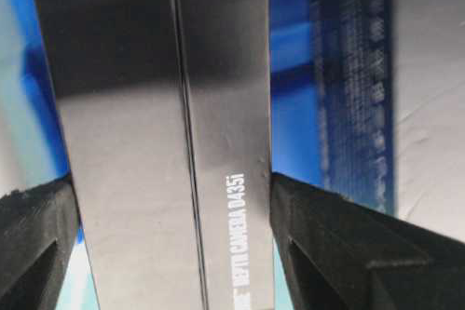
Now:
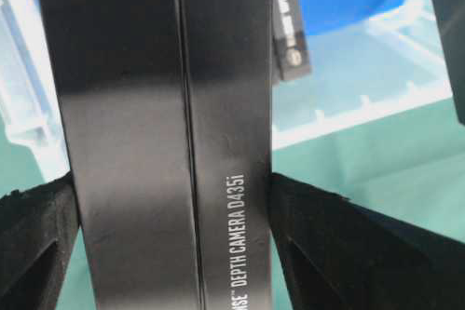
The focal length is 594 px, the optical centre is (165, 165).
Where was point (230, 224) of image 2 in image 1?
moved
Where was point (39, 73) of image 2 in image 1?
out of view
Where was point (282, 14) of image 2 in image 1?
out of view
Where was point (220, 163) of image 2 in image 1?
moved
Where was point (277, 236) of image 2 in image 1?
on the gripper
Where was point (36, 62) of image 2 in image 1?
out of view
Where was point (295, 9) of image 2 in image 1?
out of view
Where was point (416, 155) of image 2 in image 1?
out of view
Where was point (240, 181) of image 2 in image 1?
moved
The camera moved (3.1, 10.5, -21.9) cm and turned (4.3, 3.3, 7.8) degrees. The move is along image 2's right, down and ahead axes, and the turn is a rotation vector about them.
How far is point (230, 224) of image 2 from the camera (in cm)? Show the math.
Same point in image 1: it moved, so can't triangulate
Estimated depth ≈ 15.9 cm
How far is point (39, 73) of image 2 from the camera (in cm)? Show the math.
Same point in image 1: out of view, so can't triangulate
Estimated depth ≈ 36.5 cm
